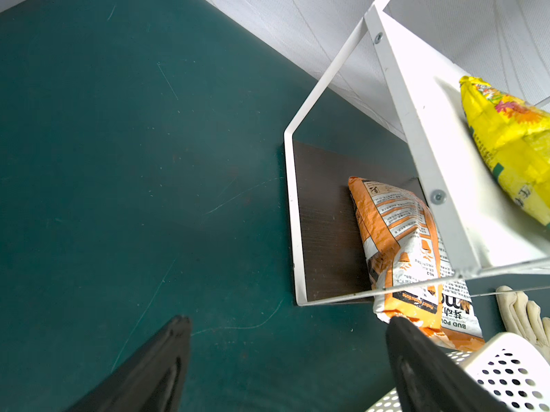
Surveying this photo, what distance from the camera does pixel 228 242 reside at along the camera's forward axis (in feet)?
0.767

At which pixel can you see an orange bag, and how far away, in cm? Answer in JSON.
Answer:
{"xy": [399, 242], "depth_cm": 24.3}

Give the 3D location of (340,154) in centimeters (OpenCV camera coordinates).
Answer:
(10.3, -7.6, 35.4)

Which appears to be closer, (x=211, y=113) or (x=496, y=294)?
(x=211, y=113)

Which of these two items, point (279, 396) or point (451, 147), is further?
point (279, 396)

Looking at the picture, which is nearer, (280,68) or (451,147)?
(451,147)

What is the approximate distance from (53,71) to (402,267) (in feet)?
1.235

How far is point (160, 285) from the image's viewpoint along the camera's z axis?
0.198m

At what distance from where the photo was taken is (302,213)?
0.910 feet

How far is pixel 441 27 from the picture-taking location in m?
0.339

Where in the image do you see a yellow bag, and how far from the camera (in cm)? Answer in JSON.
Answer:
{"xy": [535, 156], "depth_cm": 11.8}

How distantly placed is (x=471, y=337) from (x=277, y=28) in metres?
0.499

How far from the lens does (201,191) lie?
243mm

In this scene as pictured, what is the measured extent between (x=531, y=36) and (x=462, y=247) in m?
0.447

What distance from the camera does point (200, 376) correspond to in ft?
0.609

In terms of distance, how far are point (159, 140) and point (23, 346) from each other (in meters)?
0.176

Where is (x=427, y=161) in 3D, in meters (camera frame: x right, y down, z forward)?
(0.085, -0.023, 0.123)

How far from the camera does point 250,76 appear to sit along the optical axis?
0.347 meters

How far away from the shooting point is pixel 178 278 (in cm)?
20.5
